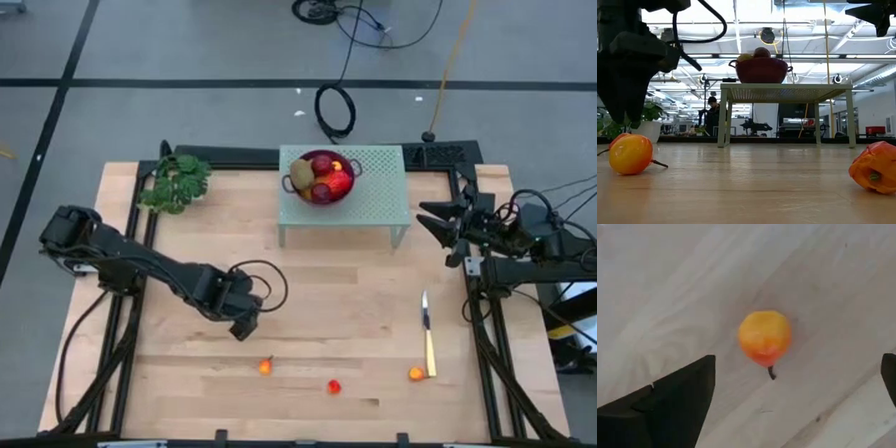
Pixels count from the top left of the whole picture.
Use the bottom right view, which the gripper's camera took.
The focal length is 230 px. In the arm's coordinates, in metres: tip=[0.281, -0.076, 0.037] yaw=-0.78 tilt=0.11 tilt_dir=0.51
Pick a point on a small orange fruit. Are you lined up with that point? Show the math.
Small orange fruit: pixel (764, 337)
Where the gripper would land: (792, 342)
Offset right in the image ≈ -0.016 m
Offset up in the image ≈ 0.006 m
Image right, in the arm's axes = (cos(yaw), sin(yaw)) = (cos(-0.78), sin(-0.78)) = (0.711, -0.703)
Image up, in the arm's axes = (-sin(yaw), cos(yaw)) = (0.703, 0.711)
Move = offset right × image right + offset up × image up = -0.016 × (0.711, -0.703) + 0.006 × (0.703, 0.711) = (-0.007, 0.016) m
Target = tip + move = (0.281, -0.076) + (-0.007, 0.016) = (0.274, -0.060) m
Distance to move = √((-0.007)² + 0.016²) = 0.017 m
Lined up (within 0.02 m)? 0.017 < 0.02, so yes
